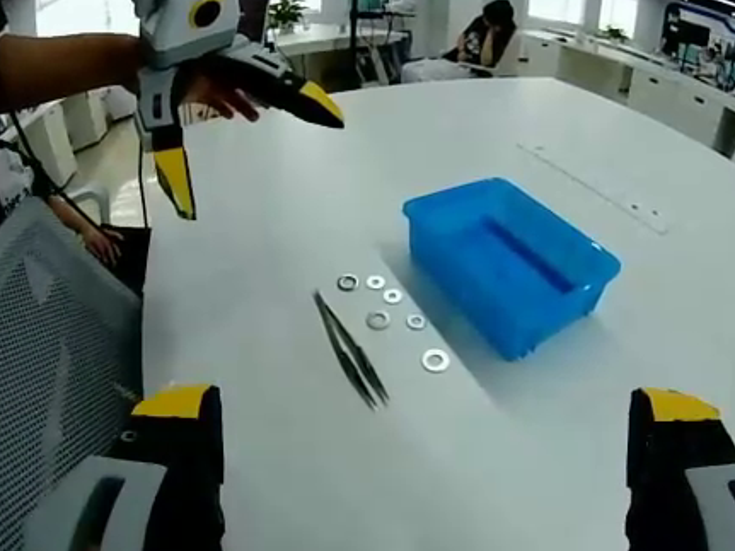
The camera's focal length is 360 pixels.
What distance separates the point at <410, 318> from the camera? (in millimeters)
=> 289mm.
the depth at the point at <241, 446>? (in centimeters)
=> 21.5cm.
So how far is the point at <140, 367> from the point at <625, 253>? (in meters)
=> 0.505m.
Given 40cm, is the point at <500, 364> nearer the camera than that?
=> Yes.
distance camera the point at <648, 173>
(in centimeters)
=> 46.2cm.
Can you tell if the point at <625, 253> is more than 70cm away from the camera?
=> No.
